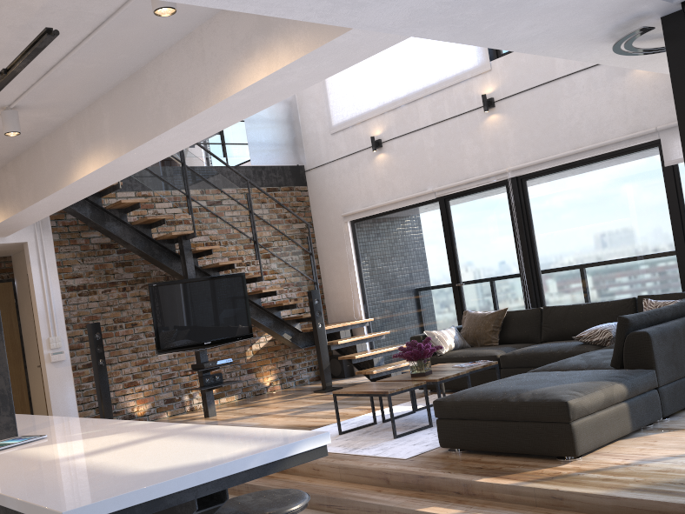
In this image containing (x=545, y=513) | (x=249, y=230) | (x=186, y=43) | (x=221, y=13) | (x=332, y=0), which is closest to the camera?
(x=332, y=0)

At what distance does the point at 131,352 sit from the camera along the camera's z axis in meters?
8.63

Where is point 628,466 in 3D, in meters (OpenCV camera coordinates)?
(1.48, 1.08, 4.00)

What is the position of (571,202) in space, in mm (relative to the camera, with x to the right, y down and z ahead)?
(2284, -544, 7811)

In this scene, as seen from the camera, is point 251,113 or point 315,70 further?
point 251,113

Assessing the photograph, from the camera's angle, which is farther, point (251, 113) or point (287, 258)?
point (287, 258)

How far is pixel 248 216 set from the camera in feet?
28.8

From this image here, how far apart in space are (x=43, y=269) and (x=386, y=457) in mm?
4796

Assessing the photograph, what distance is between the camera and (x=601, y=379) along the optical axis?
464 centimetres

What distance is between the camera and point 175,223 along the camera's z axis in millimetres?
9242

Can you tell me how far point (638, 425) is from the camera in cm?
466

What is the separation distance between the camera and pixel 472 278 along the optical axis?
8812 millimetres

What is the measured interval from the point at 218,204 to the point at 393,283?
251cm

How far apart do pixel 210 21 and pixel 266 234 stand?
4.90 meters

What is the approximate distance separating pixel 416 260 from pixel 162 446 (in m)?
7.13

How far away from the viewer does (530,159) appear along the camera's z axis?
8.02 m

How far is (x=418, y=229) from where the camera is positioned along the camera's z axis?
30.6ft

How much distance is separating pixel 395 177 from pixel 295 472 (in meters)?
4.89

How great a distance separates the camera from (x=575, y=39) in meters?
3.45

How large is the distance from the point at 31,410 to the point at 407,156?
222 inches

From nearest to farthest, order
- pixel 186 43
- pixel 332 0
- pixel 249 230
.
1. pixel 332 0
2. pixel 186 43
3. pixel 249 230

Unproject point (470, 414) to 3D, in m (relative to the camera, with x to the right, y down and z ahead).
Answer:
(0.78, 0.96, 4.72)

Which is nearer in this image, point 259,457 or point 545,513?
point 259,457
